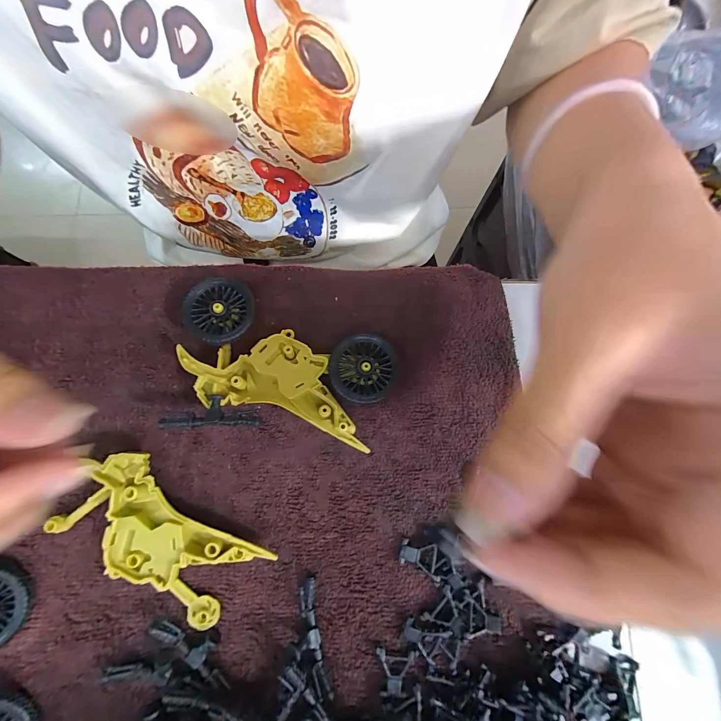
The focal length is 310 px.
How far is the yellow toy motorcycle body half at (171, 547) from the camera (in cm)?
14.7
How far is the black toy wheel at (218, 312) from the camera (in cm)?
17.1
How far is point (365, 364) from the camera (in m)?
0.163
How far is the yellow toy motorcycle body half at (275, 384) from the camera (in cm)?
16.6
